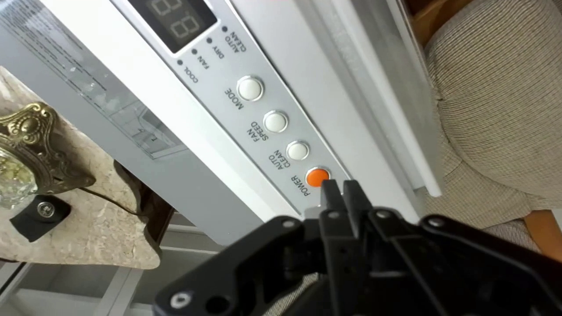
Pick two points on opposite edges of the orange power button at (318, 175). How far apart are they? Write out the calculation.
Real size ≈ 1.5 cm
Opposite edges: (308, 184), (325, 169)
Size in pixels = √((325 - 308)² + (184 - 169)²) = 23 px
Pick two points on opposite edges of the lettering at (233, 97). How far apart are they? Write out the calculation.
Real size ≈ 1.3 cm
Opposite edges: (227, 89), (241, 108)
Size in pixels = √((241 - 227)² + (108 - 89)²) = 24 px
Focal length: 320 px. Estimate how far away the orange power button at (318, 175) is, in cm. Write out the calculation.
Depth = focal length · real size / size in pixels = 320 · 1.5 / 23 = 20.9 cm
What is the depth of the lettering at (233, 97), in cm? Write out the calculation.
Depth = focal length · real size / size in pixels = 320 · 1.3 / 24 = 17.3 cm
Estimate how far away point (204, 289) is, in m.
0.09
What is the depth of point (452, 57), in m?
0.52
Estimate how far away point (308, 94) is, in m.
0.18
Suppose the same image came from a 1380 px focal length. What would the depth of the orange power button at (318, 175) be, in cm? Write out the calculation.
Depth = focal length · real size / size in pixels = 1380 · 1.5 / 23 = 90.0 cm
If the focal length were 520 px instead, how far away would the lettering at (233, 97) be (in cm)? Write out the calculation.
Depth = focal length · real size / size in pixels = 520 · 1.3 / 24 = 28.2 cm
